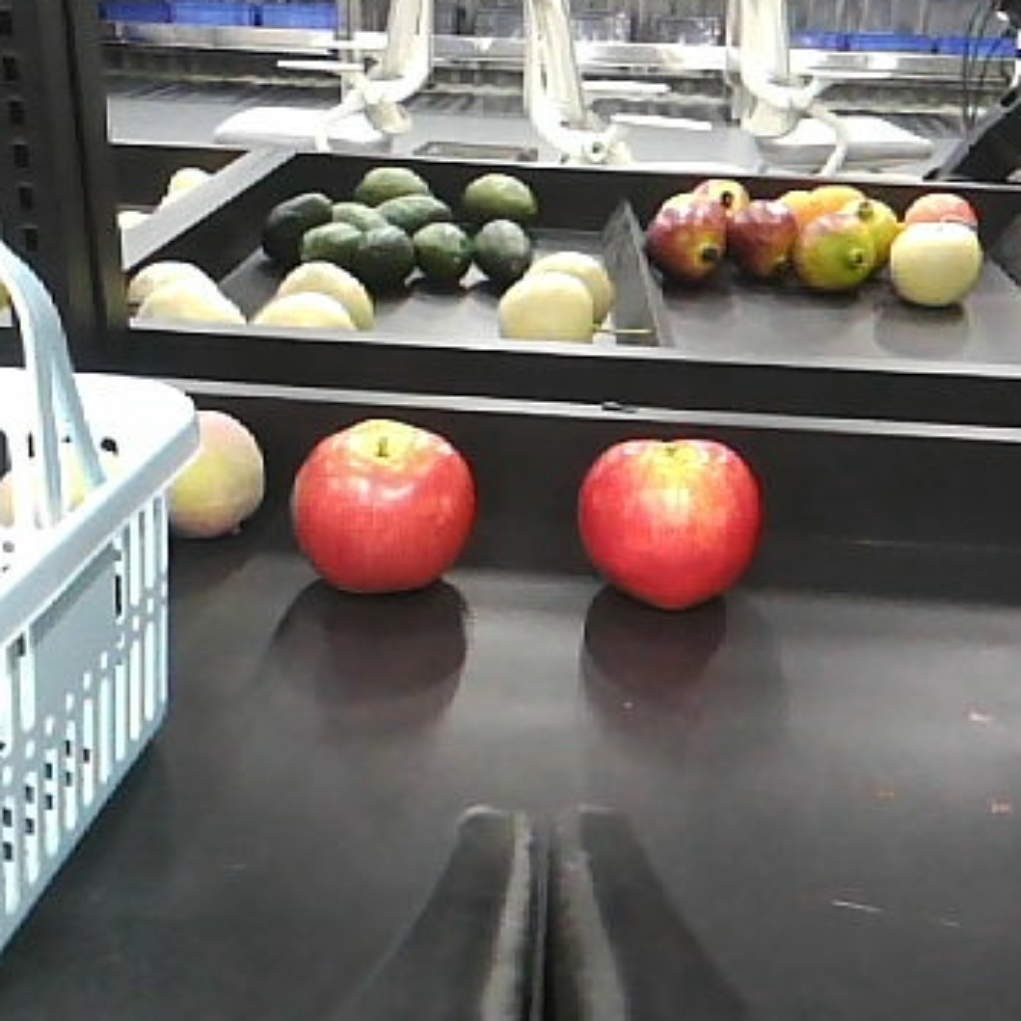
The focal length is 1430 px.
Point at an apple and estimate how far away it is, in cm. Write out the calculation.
Position in the image: (383, 496)
Edges: (293, 506), (475, 506)
Apparent span = 475 - 293 = 182 px
Real span ~ 9.6 cm
Distance from the camera = focal length * real span / apparent span = 1430 * 9.6 / 182 = 75.4 cm
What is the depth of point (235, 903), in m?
0.54
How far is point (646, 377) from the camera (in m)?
0.96
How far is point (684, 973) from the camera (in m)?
0.09
